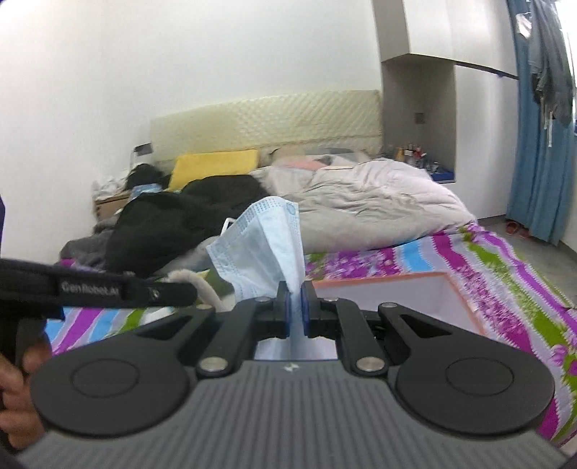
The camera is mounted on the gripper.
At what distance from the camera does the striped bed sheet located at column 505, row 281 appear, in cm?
roughly 53.7 cm
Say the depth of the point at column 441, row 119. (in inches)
roughly 67.2 in
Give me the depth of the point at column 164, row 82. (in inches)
roughly 70.4 in
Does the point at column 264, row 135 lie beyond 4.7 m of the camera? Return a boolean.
false
